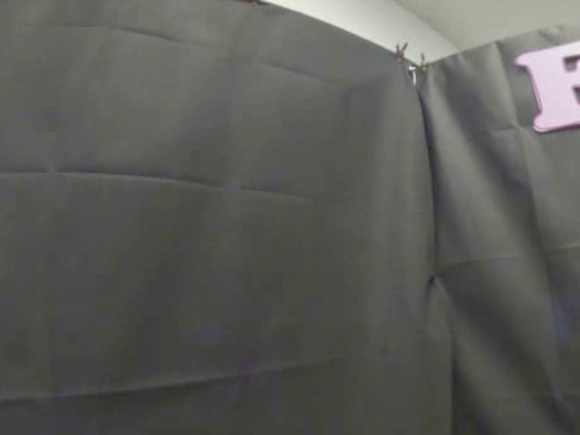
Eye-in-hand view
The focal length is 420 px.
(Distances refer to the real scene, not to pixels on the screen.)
### How far is pixel (x=377, y=99) to pixel (x=421, y=16)? Reply in plain English.
The distance separating pixel (x=377, y=99) and pixel (x=421, y=16) is roughly 1.94 metres.

### Give me the range from the camera to pixel (x=436, y=44). Reply in plain English.
In this image, the depth of pixel (x=436, y=44) is roughly 2.56 metres.

### Work out how far pixel (x=421, y=16) is from the camera's viewpoint. Reply in plain English.
Pixel (x=421, y=16) has a depth from the camera of 2.60 metres.

### Now find how far pixel (x=436, y=44) is from pixel (x=490, y=171). Reply in plain English.
Pixel (x=490, y=171) and pixel (x=436, y=44) sit about 1.97 metres from each other.

### Which one is closer up, pixel (x=377, y=99) or pixel (x=453, y=22)? Reply in plain English.
Of pixel (x=377, y=99) and pixel (x=453, y=22), the lower depth value goes to pixel (x=377, y=99).

### need distance pixel (x=263, y=339) to pixel (x=453, y=22)
Reply in plain English.
The distance of pixel (x=263, y=339) from pixel (x=453, y=22) is about 2.93 metres.

### Could you estimate how far pixel (x=488, y=359) is from the camera? Reply in plain English.
The camera is separated from pixel (x=488, y=359) by 0.95 metres.

### From the camera's point of view, which is nearer: pixel (x=263, y=339) or pixel (x=490, y=171)? Reply in plain English.
Comparing how far pixel (x=263, y=339) and pixel (x=490, y=171) are from the camera, the nearer is pixel (x=263, y=339).

